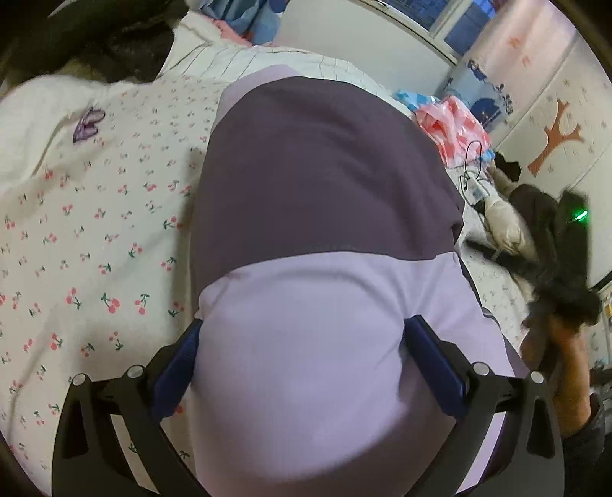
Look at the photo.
> From where this photo was taken, how far away is the pink-and-white bag located at (451, 129)?
A: 601 mm
B: 324 mm
C: 1114 mm
D: 2067 mm
A: 601 mm
> How much more remote from the camera is pixel (481, 267) than pixel (192, 160)?
A: 129 mm
B: 223 mm
A: 129 mm
> Check: pixel (262, 299) nearer than 37 mm to camera?
A: Yes
B: No
B: No
> Can you tell how far pixel (310, 306) is from the camera?
A: 15 mm
B: 88 mm
C: 28 mm
D: 49 mm
B: 88 mm
> Pixel (132, 374) — depth?
A: 142 mm
B: 91 mm
C: 58 mm
C: 58 mm
> What's the distance from my viewpoint to pixel (161, 172)?
A: 118 mm
B: 216 mm
C: 726 mm
D: 396 mm
B: 216 mm
> What's the camera depth reading for pixel (294, 379)?
A: 114 mm
B: 49 mm
C: 75 mm
D: 174 mm
C: 75 mm
